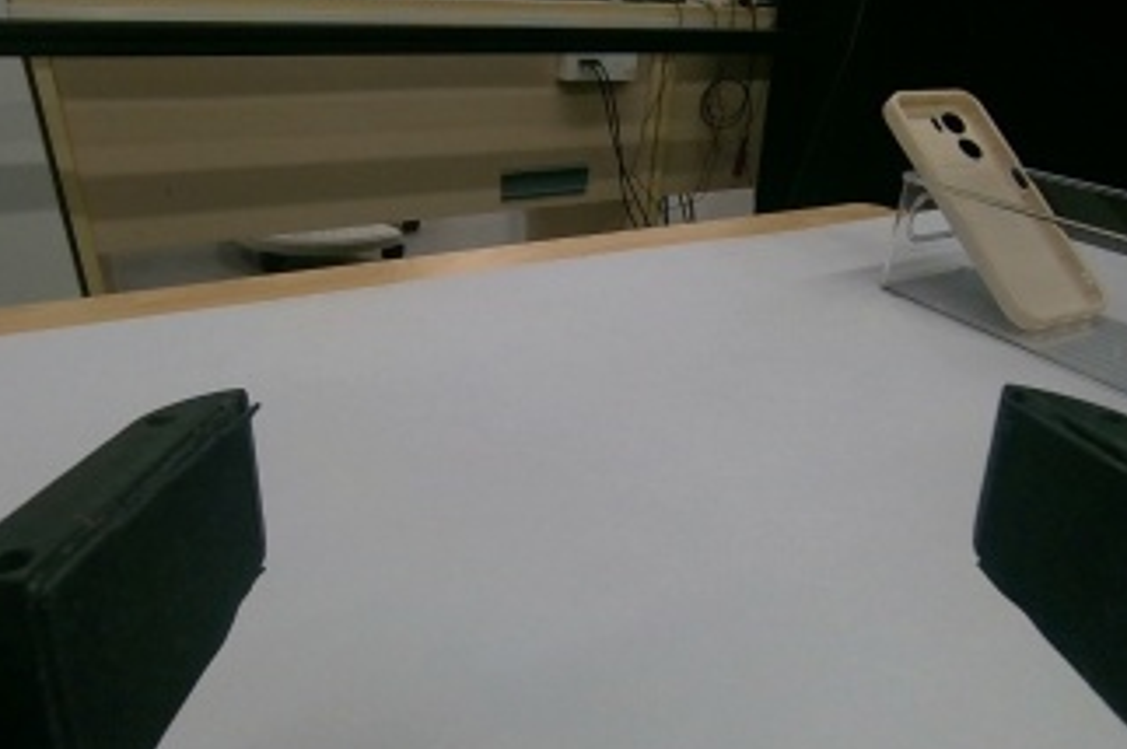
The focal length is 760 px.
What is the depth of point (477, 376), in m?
0.36
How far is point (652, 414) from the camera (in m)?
0.33
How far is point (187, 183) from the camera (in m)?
1.34
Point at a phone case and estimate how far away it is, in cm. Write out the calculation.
Pixel: (1044, 285)
Endpoints: (917, 93), (1069, 324)
Apparent span = √((1069 - 917)² + (324 - 93)²) = 277 px
Actual span ≈ 17.2 cm
Depth = focal length · actual span / apparent span = 760 · 17.2 / 277 = 47.2 cm
